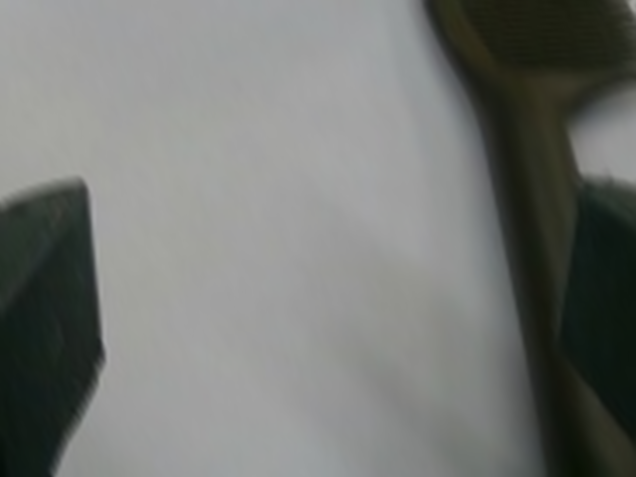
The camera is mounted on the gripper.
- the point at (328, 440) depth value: 157 mm
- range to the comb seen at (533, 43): 196 mm
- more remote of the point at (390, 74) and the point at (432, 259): The point at (390, 74)
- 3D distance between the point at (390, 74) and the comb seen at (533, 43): 37 mm
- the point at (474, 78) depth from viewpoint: 192 mm
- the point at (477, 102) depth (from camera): 189 mm
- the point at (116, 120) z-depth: 216 mm
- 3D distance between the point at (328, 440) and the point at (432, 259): 48 mm
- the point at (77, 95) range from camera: 225 mm
